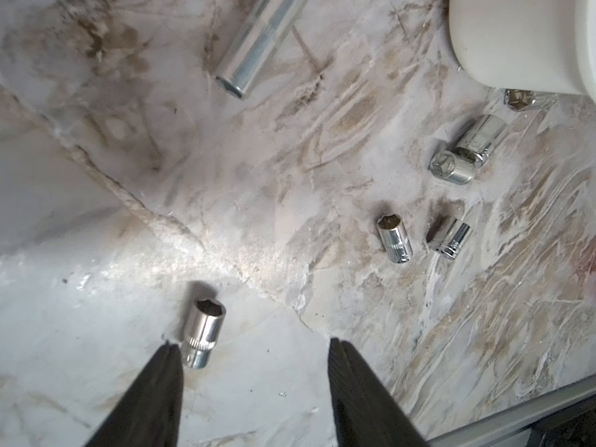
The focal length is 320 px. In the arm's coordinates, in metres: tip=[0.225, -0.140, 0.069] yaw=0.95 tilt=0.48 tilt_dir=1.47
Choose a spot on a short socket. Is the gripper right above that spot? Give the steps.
Short socket: at (207, 311)
Where the gripper would land: (205, 265)
Error right in the image ~ -0.003 m
Error up in the image ~ -0.015 m
Image right, in the arm's axes = (cos(yaw), sin(yaw)) = (cos(0.95), sin(0.95)) = (0.582, 0.813)
Image up, in the arm's axes = (-sin(yaw), cos(yaw)) = (-0.813, 0.582)
Move = error right * image right + error up * image up = -0.003 * (0.582, 0.813) + (-0.015) * (-0.813, 0.582) = (0.010, -0.011) m
Target = tip + move = (0.225, -0.140) + (0.010, -0.011) = (0.235, -0.151) m
Length of the move = sqrt(0.010**2 + (-0.011)**2) = 0.015 m
Lined up (within 0.02 m)? 0.015 < 0.02, so yes
